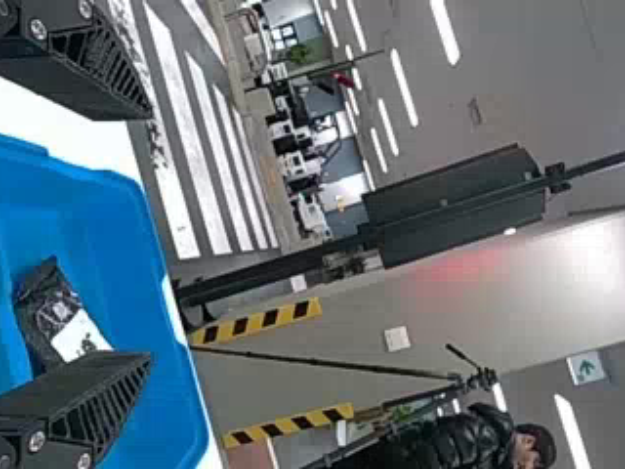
Question: What's the depth of the green sign at pixel <586, 368> in this frame?
Answer: 3.29 meters

Question: What's the depth of pixel <434, 139> in this frame?
Answer: 6.25 meters

Question: What's the depth of pixel <528, 311> in this frame?
Answer: 2.39 meters

Question: What's the depth of pixel <500, 127> in this frame?
Answer: 3.98 meters

Question: What's the depth of pixel <413, 34> in this frame?
Answer: 5.87 meters

Question: What's the depth of pixel <112, 266> in this frame?
Answer: 0.49 meters

Question: Pixel <340, 155> — depth?
Answer: 9.74 meters

Question: Next, the distance between pixel <500, 127> and pixel <413, 34>.
Answer: 2.62 meters

